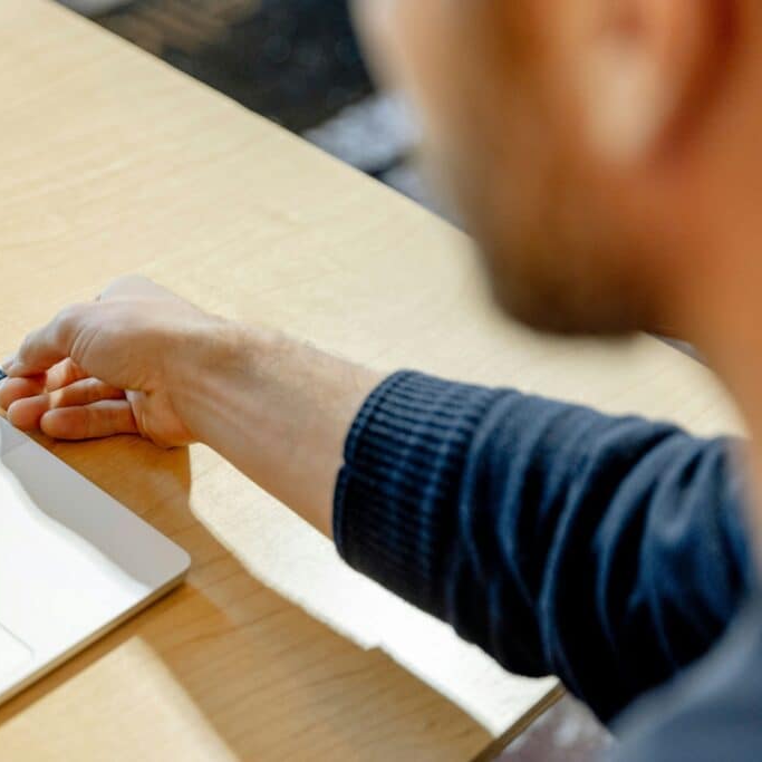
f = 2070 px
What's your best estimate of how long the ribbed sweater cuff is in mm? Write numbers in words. One hundred three millimetres.
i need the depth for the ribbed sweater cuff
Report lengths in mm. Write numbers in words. Nine hundred eighty-nine millimetres.
